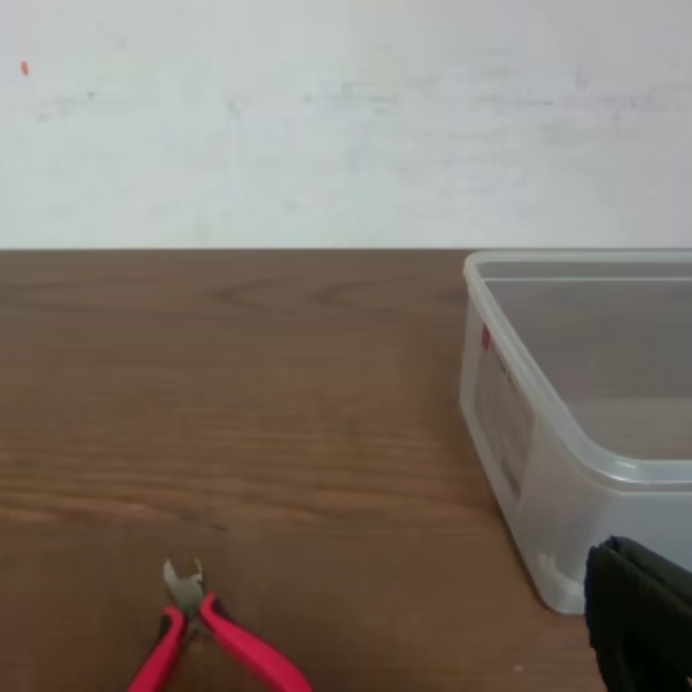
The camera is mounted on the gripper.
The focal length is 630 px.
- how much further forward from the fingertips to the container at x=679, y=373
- 11.2 inches.
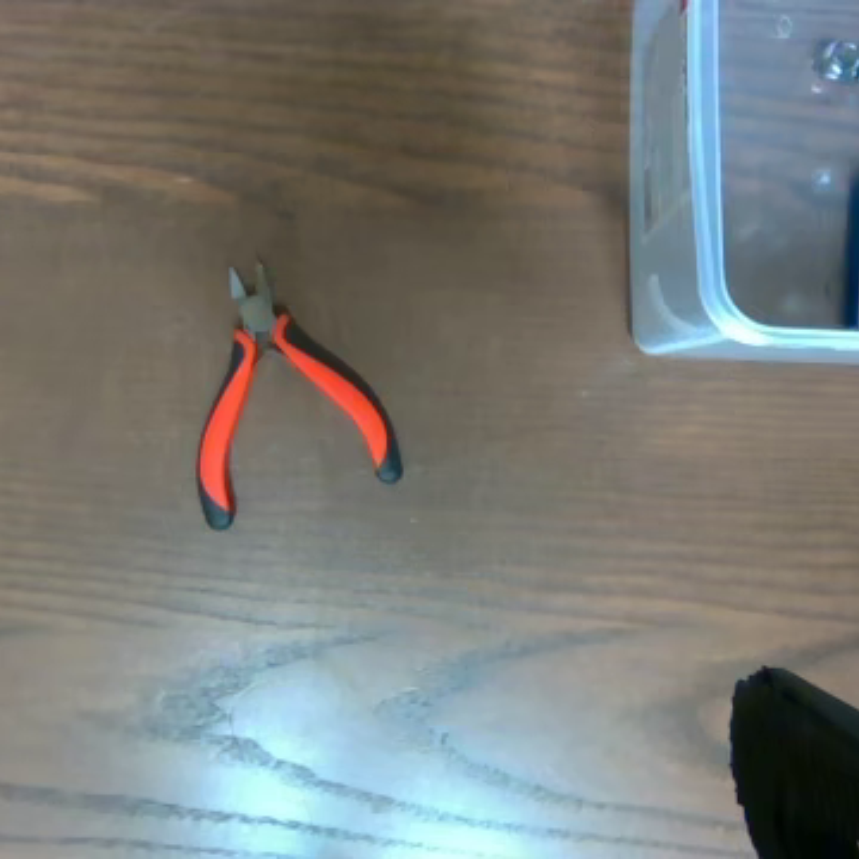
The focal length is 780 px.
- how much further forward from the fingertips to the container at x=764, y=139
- 11.4 inches.
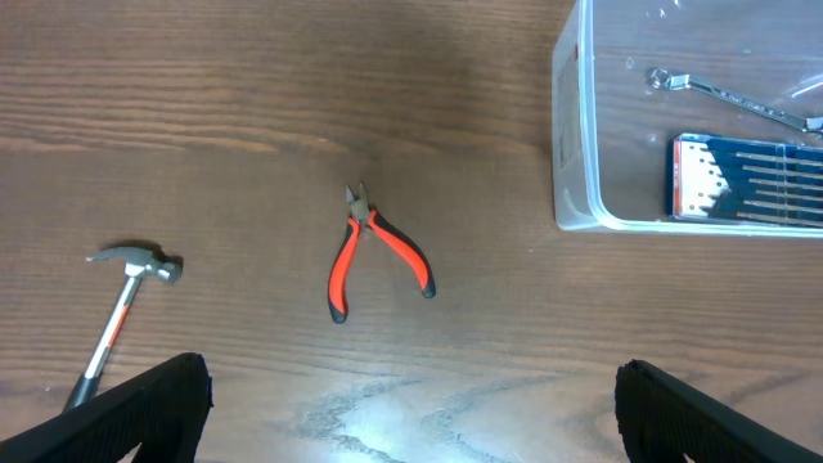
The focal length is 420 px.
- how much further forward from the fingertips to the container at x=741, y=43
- 13.1 inches.
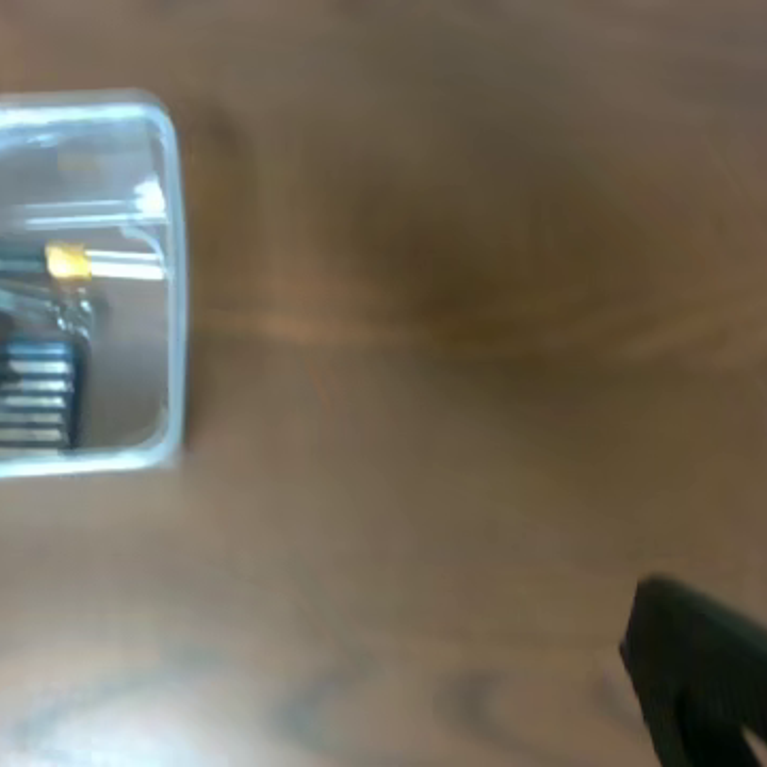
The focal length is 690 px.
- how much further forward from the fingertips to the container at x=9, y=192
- 14.9 inches.
